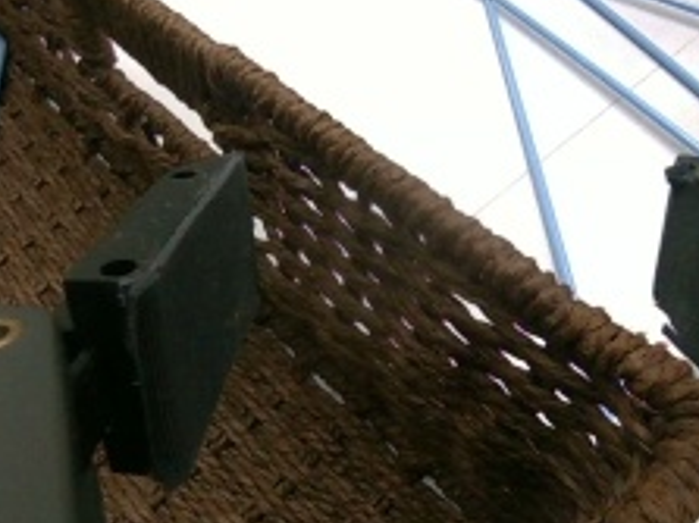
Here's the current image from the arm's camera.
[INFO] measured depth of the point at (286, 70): 0.35 metres
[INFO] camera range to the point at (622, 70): 0.34 metres
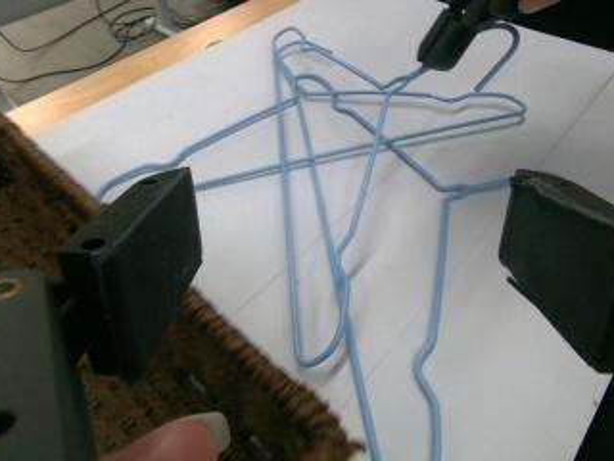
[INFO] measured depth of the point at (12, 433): 0.05 metres
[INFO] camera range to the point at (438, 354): 0.25 metres
